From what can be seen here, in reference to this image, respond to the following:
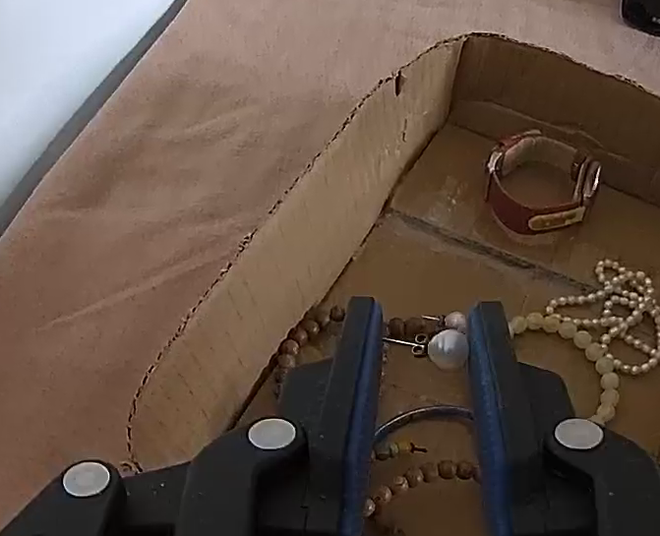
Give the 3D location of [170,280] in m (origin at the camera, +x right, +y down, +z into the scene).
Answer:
(-0.071, 0.007, 0.267)

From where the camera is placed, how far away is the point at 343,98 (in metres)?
0.35

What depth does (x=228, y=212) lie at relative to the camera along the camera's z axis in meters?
0.29

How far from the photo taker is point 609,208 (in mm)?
292

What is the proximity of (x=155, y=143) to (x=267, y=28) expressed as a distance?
13.6 centimetres

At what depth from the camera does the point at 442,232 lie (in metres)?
0.28

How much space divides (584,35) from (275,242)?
1.122ft

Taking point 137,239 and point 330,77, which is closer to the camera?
point 137,239

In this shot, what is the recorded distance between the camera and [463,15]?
1.384ft

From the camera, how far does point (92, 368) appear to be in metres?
0.24

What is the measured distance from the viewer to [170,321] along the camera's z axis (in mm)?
254

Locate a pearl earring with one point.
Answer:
(447, 348)

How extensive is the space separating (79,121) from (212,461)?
33.1 cm

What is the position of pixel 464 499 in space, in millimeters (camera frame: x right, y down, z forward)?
(45, 84, 203)

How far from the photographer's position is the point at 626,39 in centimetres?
41.7

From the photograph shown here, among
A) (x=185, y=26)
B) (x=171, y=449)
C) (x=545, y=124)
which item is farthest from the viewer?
(x=185, y=26)

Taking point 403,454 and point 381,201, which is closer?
point 403,454

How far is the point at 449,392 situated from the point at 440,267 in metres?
0.06
